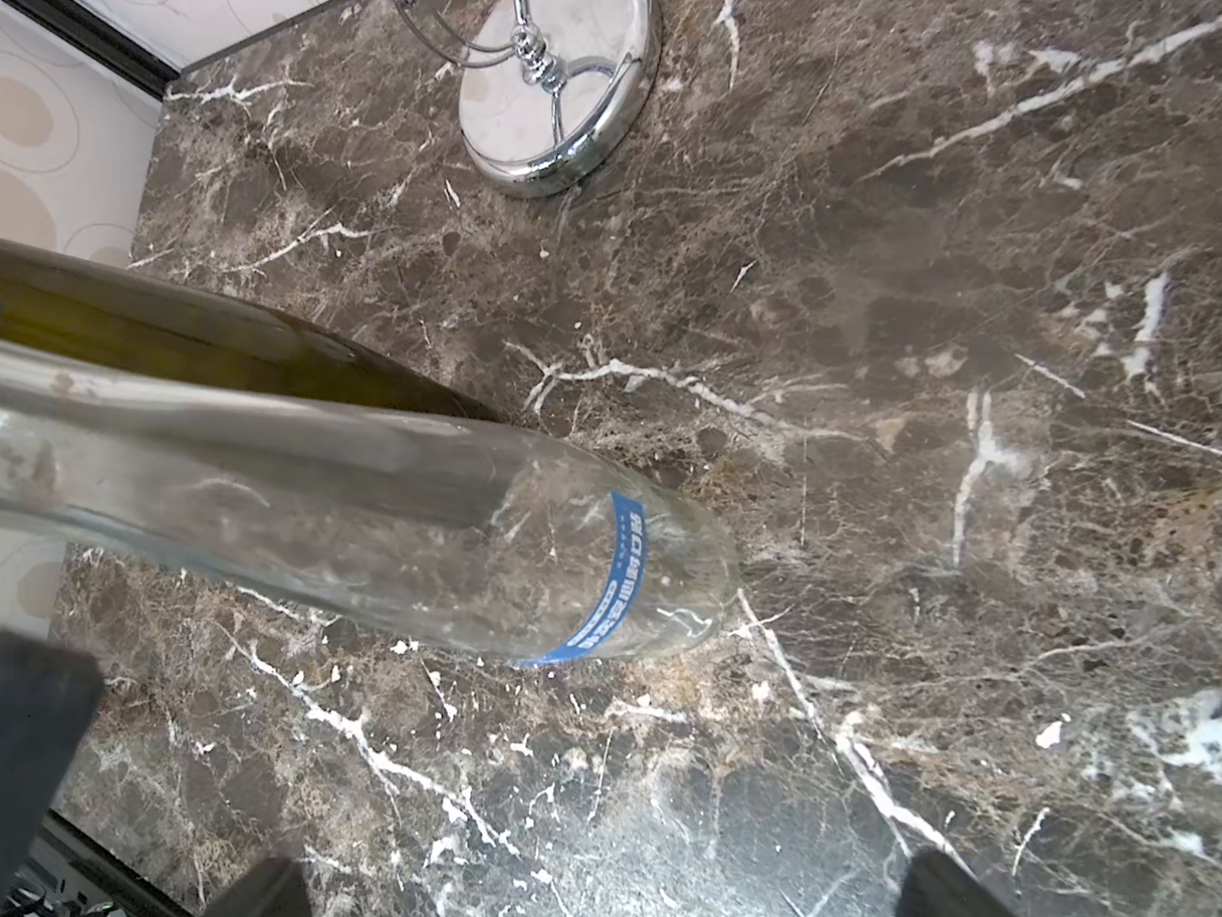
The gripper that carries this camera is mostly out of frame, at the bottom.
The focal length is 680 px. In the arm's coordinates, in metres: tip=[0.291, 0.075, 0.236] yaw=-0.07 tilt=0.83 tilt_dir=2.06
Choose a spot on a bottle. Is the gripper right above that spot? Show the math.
Bottle: at (87, 311)
Going straight down, the gripper lands at: (875, 738)
Offset right in the picture ≈ -0.211 m
Offset up in the picture ≈ 0.138 m
Picture right, in the arm's axes = (cos(yaw), sin(yaw)) = (cos(-0.07), sin(-0.07)) = (0.998, -0.070)
Picture up, in the arm's axes = (-sin(yaw), cos(yaw)) = (0.070, 0.998)
Move = offset right × picture right + offset up × picture up = -0.211 × (0.998, -0.070) + 0.138 × (0.070, 0.998) = (-0.201, 0.152) m
New position = tip + move = (0.291, 0.075) + (-0.201, 0.152) = (0.090, 0.227) m
Length of the move = √((-0.201)² + 0.152²) = 0.252 m
Lined up (within 0.02 m)? 0.252 ≥ 0.02, so no
